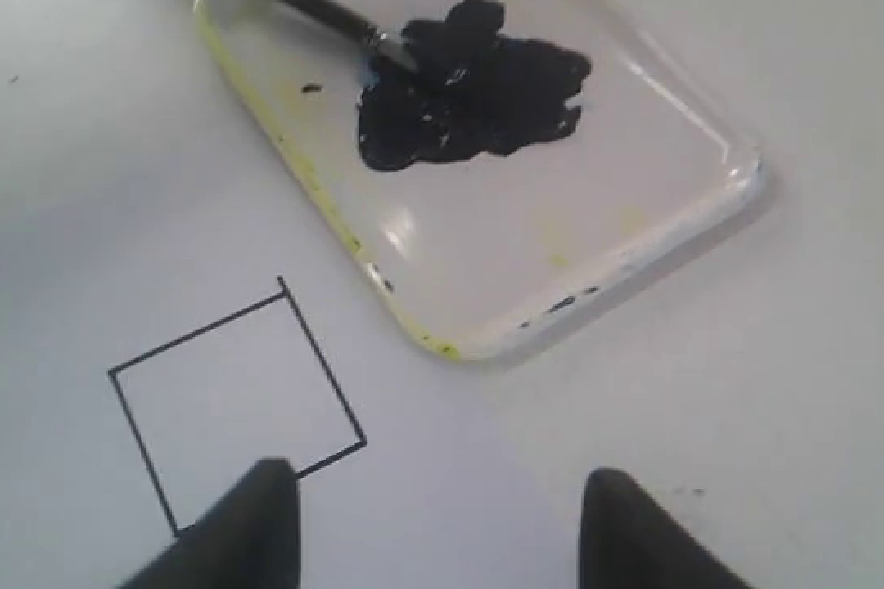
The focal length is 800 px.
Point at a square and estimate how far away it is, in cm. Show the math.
Location: (239, 391)
Endpoints: (143, 455), (326, 361)
Size in the image = √((326 − 143)² + (455 − 361)²) = 206 px
Actual size ≈ 8.2 cm
Distance from the camera = focal length × actual size / size in the image = 800 × 8.2 / 206 = 31.8 cm
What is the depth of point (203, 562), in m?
0.083
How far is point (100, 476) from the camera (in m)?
0.326
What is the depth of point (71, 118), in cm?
40.8
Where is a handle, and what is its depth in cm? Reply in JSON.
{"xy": [313, 4], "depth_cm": 41.3}
